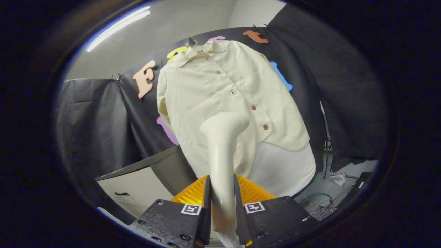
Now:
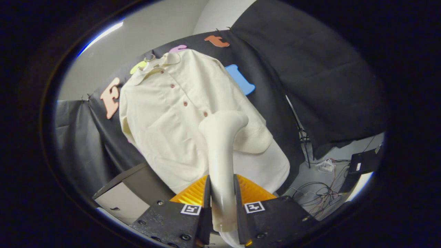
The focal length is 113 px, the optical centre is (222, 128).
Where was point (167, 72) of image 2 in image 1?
[213, 58]
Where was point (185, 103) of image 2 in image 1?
[232, 92]
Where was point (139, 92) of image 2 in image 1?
[182, 74]
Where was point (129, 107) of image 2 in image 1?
[168, 88]
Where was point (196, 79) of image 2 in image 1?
[245, 70]
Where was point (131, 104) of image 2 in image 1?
[171, 85]
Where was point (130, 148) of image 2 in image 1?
[156, 129]
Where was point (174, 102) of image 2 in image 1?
[220, 89]
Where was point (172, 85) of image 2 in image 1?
[218, 72]
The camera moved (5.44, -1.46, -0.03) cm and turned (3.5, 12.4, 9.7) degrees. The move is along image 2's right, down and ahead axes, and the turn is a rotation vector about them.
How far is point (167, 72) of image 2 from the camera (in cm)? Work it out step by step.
Match in image 1: (213, 58)
Lens distortion: too large to triangulate
Depth ≈ 34.1 cm
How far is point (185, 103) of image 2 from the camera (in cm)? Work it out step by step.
Match in image 1: (232, 92)
Lens distortion: too large to triangulate
Depth ≈ 33.1 cm
